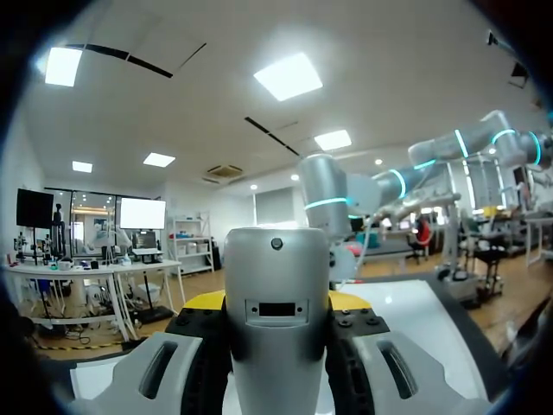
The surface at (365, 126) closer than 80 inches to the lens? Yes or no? No.
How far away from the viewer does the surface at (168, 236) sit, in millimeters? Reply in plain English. Relative to the camera, the surface at (168, 236) sits at a depth of 4124 millimeters.
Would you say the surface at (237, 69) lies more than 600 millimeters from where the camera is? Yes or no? Yes.
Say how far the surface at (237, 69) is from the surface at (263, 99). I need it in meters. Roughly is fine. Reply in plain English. The direct distance between the surface at (237, 69) and the surface at (263, 99) works out to 0.62 meters.
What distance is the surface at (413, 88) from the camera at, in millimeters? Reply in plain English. Seen from the camera, the surface at (413, 88) lies at a depth of 1510 millimeters.
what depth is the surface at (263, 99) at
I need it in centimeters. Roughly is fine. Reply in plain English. The range from the camera to the surface at (263, 99) is 201 centimeters.
